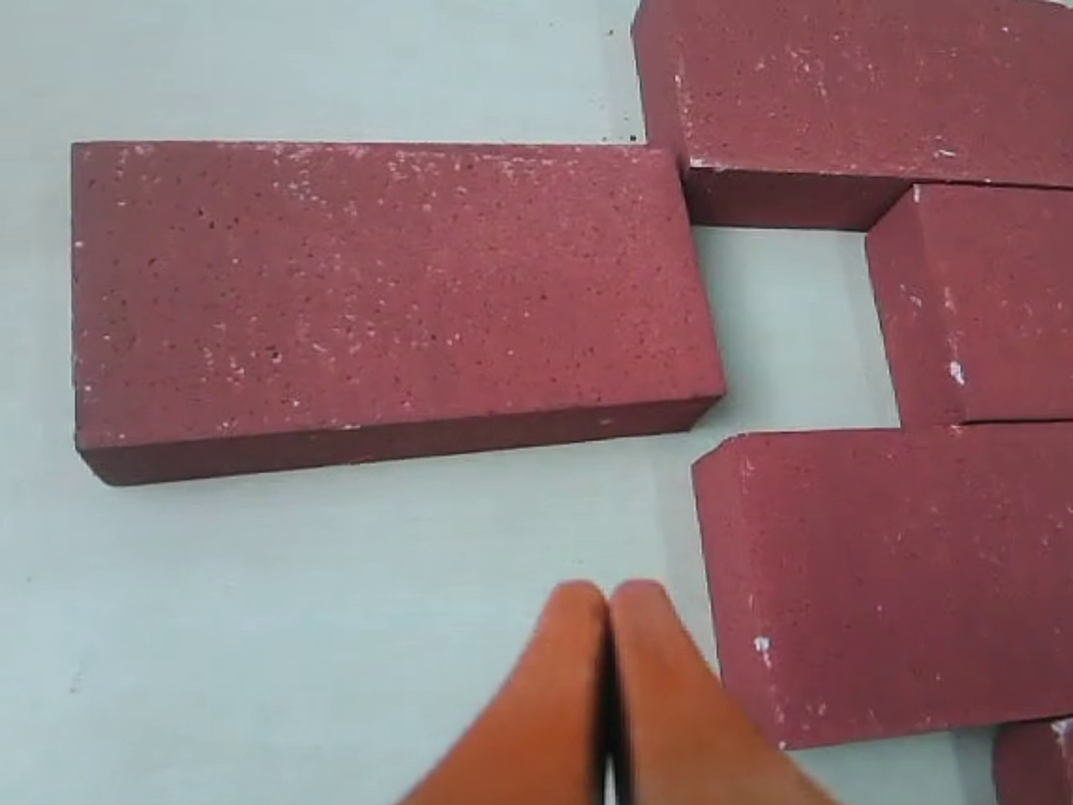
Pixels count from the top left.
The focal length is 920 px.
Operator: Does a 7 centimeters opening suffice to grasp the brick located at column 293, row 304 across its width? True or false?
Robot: False
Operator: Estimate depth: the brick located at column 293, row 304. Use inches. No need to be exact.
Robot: 14 inches
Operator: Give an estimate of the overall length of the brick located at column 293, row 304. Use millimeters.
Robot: 238 millimeters
